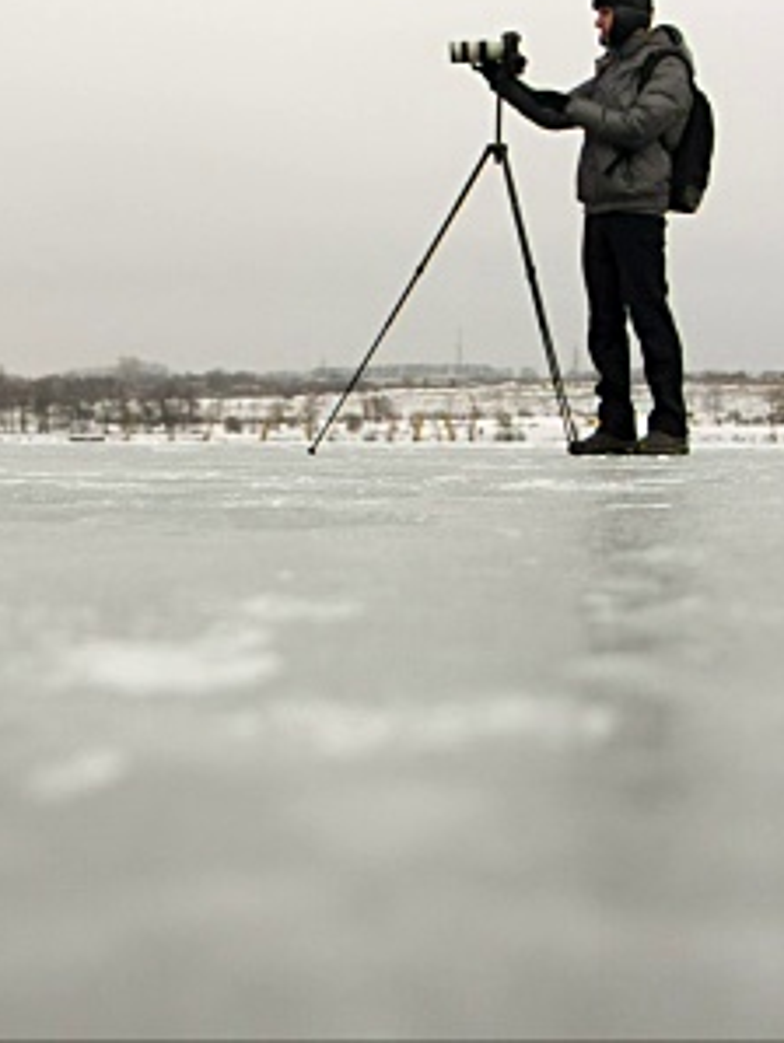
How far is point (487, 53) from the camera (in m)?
5.29
